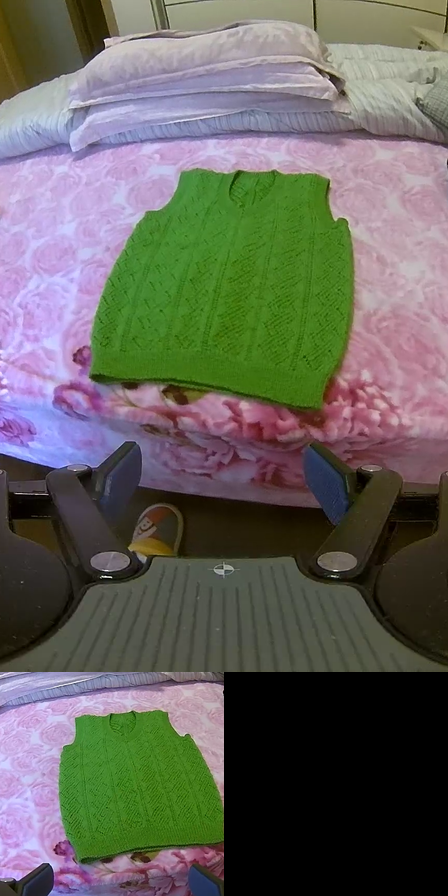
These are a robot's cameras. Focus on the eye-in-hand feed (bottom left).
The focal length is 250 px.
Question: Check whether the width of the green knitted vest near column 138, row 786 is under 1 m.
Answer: Yes.

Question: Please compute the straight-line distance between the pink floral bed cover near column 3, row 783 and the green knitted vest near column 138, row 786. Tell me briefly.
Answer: 0.399 m or so.

